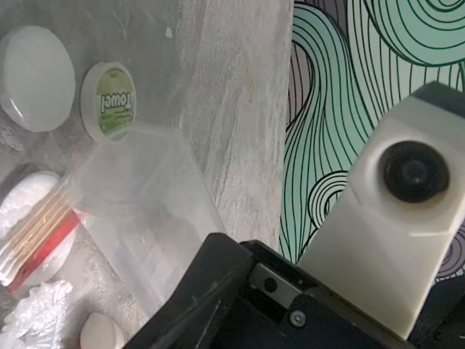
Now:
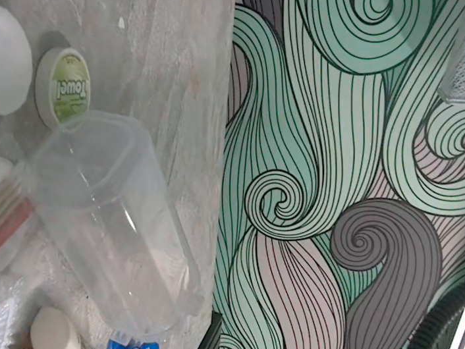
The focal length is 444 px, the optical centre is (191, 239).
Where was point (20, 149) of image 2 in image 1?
[66, 161]
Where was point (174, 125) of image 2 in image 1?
[228, 130]
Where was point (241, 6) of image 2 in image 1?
[301, 4]
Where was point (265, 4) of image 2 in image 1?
[327, 0]
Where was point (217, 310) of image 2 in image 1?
hidden
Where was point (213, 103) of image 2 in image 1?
[271, 106]
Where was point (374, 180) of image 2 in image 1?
hidden
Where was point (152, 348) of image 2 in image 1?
out of view
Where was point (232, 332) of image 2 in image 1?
hidden
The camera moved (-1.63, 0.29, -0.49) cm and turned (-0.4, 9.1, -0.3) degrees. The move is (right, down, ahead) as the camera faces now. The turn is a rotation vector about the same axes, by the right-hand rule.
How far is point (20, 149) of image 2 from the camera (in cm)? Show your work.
In image 1: (66, 161)
Lens distortion: small, but non-square pixels can throw off triangulation
Depth ≈ 24.7 cm
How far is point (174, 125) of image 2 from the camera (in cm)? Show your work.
In image 1: (228, 130)
Lens distortion: small, but non-square pixels can throw off triangulation
Depth ≈ 45.3 cm
